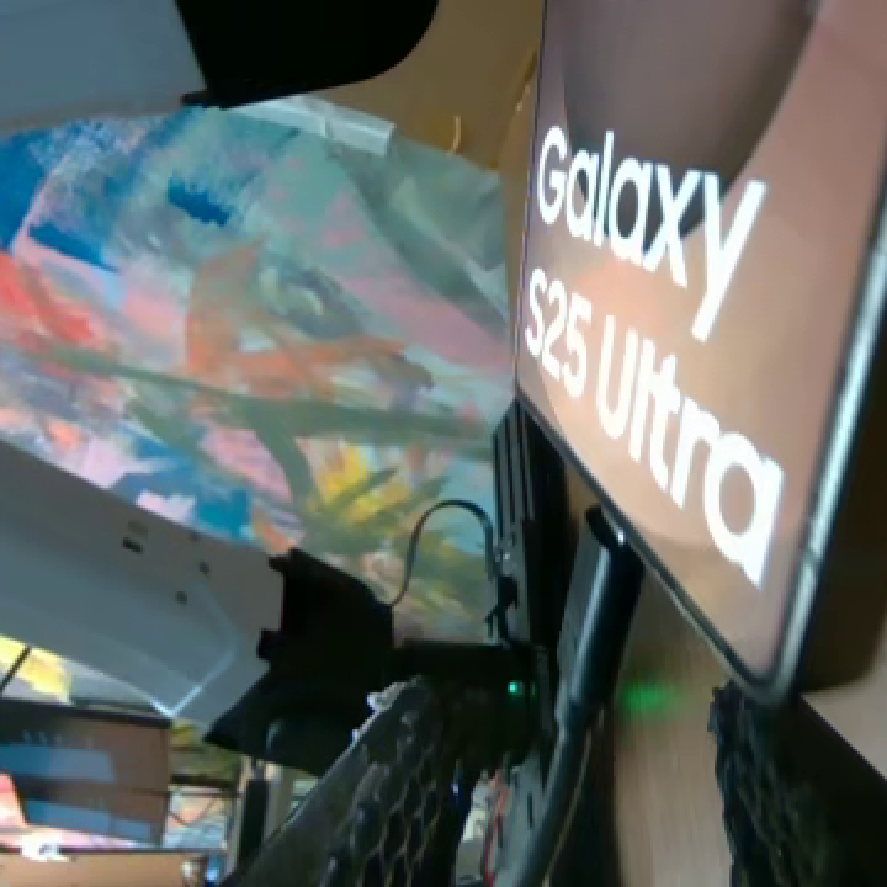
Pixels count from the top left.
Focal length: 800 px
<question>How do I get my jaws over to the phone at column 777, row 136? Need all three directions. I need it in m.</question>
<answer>0.02 m to the right, then 0.07 m up, then 0.01 m back</answer>
